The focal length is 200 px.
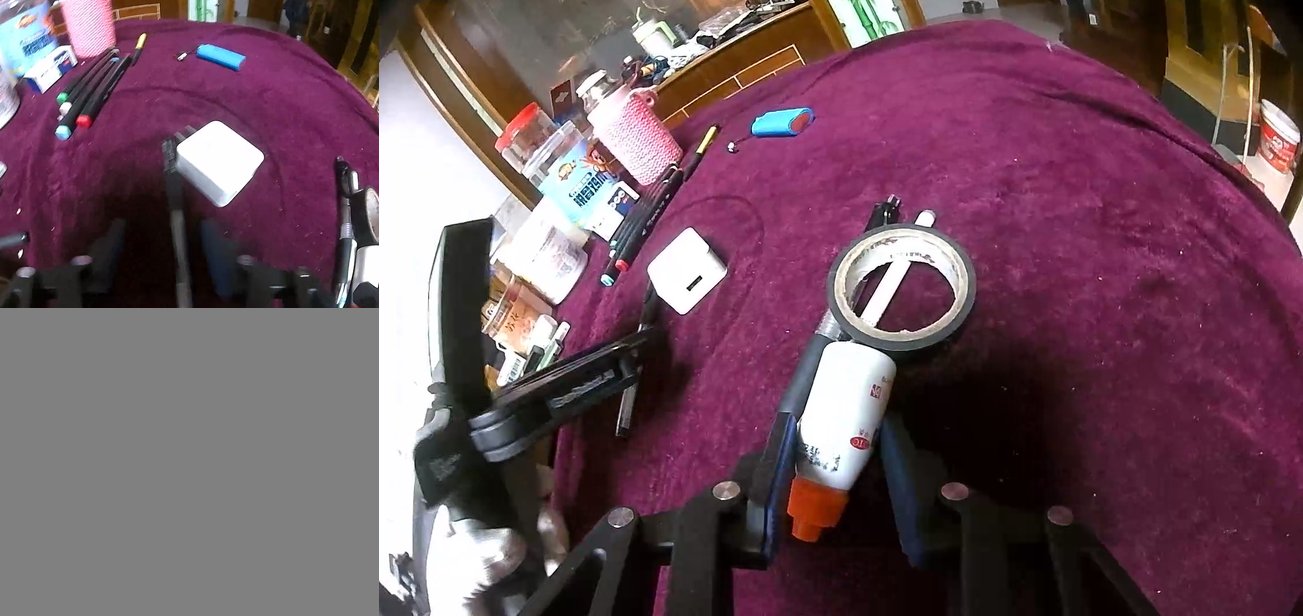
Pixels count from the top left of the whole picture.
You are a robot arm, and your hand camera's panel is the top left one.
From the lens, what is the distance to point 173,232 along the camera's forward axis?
11.7 cm

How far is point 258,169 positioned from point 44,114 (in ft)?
0.778

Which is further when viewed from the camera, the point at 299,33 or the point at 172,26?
the point at 299,33

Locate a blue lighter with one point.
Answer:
(220, 56)

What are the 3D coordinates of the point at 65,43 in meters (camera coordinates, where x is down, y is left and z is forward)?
(-0.210, 0.215, 0.263)

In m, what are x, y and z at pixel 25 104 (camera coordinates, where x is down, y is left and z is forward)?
(-0.077, 0.225, 0.197)

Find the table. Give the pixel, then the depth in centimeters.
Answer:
(293, 110), 21.7 centimeters

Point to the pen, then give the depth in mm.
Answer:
[180,253], 107 mm

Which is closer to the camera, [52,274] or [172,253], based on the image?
[52,274]

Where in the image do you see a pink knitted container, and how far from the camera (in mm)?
(89, 25), 226 mm

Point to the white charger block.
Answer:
[218, 162]

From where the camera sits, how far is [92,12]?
21.2cm

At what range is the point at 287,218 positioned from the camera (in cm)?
13.2

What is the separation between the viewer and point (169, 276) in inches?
4.01

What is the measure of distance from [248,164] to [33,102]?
0.274 meters

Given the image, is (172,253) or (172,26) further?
(172,26)

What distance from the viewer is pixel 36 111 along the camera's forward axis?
0.615 ft

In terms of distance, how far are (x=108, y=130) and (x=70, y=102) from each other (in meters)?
0.064

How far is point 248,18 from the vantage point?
360.9 cm

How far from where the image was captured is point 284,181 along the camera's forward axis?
152 millimetres

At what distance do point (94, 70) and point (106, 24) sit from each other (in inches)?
4.06

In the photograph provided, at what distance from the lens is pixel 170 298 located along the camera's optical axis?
0.093 meters
